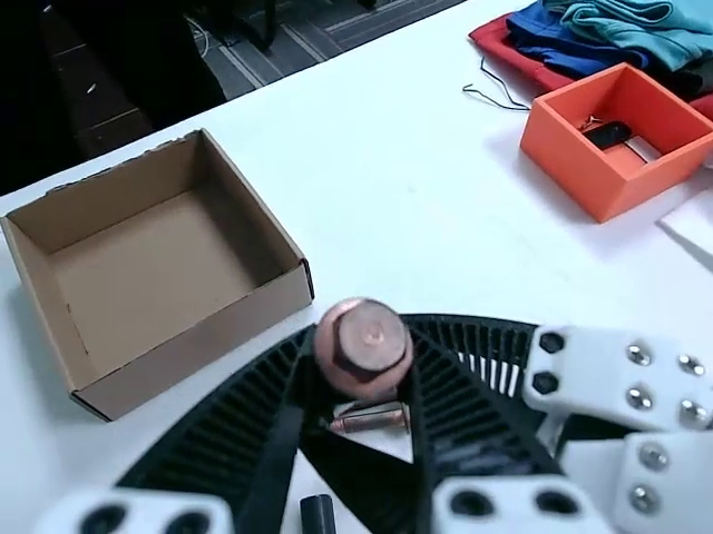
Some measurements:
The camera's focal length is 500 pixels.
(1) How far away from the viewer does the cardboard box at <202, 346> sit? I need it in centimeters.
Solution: 31.1 centimeters or so.
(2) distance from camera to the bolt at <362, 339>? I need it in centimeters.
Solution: Depth: 10.8 centimeters.
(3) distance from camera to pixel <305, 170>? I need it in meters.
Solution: Roughly 0.423 meters from the viewpoint.
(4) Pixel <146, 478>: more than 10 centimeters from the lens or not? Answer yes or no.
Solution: no
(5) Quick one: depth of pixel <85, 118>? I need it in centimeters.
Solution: Close to 109.8 centimeters.
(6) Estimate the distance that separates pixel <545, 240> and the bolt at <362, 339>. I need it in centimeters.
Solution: About 30.6 centimeters, straight-line.
